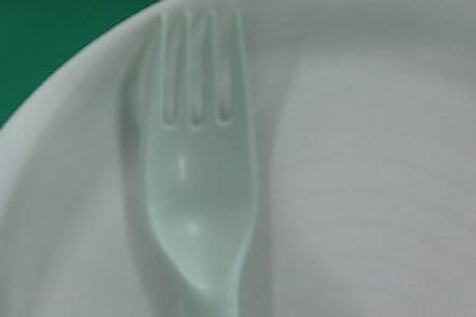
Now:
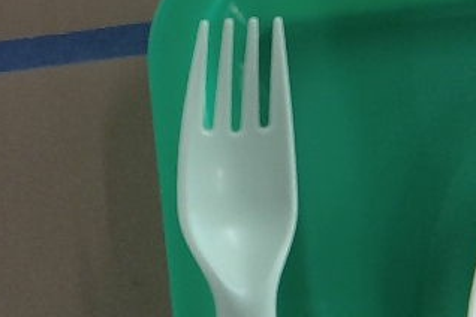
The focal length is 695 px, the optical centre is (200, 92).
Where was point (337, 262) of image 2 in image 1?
out of view
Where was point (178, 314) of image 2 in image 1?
out of view
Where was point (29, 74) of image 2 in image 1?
out of view
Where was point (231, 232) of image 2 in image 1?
out of view
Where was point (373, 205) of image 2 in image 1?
out of view
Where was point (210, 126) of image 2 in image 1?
out of view
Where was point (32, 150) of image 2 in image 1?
out of view
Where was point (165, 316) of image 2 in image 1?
out of view
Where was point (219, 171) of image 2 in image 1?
out of view
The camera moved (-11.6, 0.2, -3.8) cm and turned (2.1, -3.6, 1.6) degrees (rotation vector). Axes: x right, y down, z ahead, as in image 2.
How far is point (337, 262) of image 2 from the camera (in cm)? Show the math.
Same point in image 1: out of view, so can't triangulate
Depth by eye ≈ 20.1 cm
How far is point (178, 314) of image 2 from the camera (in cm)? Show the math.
Same point in image 1: out of view, so can't triangulate
Depth by eye ≈ 17.3 cm
